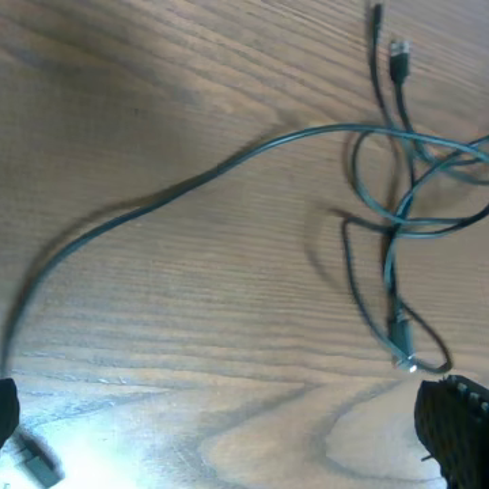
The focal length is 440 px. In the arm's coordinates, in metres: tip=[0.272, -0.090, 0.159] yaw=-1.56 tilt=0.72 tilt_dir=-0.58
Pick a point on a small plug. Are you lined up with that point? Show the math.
Small plug: pixel (400, 46)
Where the gripper would land, going straight down: (84, 339)
Offset right in the image: about 0.248 m
Offset up in the image: about 0.238 m
Image right, in the arm's axes = (cos(yaw), sin(yaw)) = (cos(-1.56), sin(-1.56)) = (0.011, -1.000)
Image up, in the arm's axes = (-sin(yaw), cos(yaw)) = (1.000, 0.011)
Move = offset right * image right + offset up * image up = 0.248 * (0.011, -1.000) + 0.238 * (1.000, 0.011) = (0.241, -0.245) m
Goal = tip + move = (0.272, -0.090) + (0.241, -0.245) = (0.513, -0.335) m
Length of the move = sqrt(0.241^2 + (-0.245)^2) = 0.344 m
Lined up (within 0.02 m)? 0.344 >= 0.02, so no
